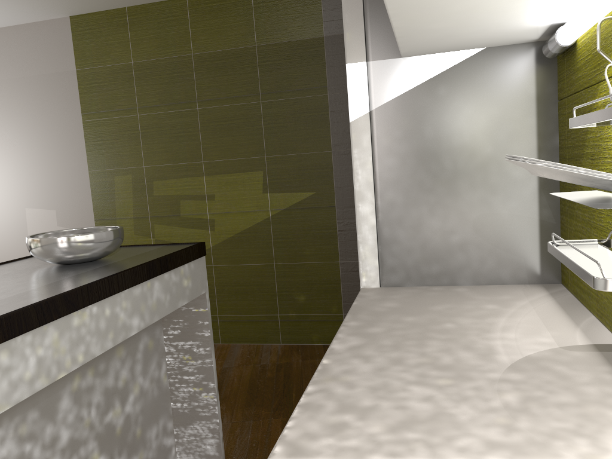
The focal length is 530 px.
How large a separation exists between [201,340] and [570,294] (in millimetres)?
1425

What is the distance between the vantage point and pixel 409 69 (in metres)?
1.24

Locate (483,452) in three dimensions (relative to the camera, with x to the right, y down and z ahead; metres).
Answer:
(0.19, 0.23, 0.56)

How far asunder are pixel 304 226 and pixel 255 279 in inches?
23.5

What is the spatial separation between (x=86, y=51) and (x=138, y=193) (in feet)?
4.01

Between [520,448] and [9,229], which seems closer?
[520,448]

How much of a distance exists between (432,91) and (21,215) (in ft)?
14.6

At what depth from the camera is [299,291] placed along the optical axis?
4.16m

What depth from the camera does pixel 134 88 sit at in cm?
426

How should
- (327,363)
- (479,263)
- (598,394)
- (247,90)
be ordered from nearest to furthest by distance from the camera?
(598,394) → (327,363) → (479,263) → (247,90)

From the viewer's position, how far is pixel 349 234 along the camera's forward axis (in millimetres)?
4006

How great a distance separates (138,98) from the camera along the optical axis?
14.0 ft

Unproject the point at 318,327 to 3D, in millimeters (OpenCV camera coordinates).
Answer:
(96, 767, 4159)

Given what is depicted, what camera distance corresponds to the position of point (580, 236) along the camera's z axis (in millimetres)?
1040

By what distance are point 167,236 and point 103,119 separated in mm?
1089

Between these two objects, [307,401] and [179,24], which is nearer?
[307,401]

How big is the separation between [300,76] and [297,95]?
0.14 meters

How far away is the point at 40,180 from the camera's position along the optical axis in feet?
15.0

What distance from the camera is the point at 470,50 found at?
1.20 meters

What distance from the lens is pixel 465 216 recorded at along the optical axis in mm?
1250

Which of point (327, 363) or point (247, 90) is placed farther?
point (247, 90)

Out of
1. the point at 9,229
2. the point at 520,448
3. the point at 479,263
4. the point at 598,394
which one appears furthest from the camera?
the point at 9,229

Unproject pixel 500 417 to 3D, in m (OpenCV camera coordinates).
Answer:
(0.23, 0.22, 0.63)
